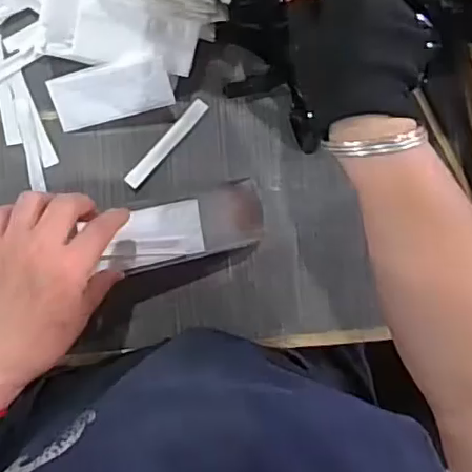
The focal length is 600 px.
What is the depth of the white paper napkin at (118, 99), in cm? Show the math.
Edge pixels: (53, 107), (171, 77)
Physical size ≈ 9.7 cm
Size in the image = √((171 - 53)² + (107 - 77)²) = 122 px
Depth = focal length × physical size / size in the image = 600 × 9.7 / 122 = 47.7 cm
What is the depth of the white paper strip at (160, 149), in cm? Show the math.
Edge pixels: (205, 102), (128, 186)
Physical size ≈ 9.5 cm
Size in the image = √((205 - 128)² + (186 - 102)²) = 114 px
Depth = focal length × physical size / size in the image = 600 × 9.5 / 114 = 50.0 cm
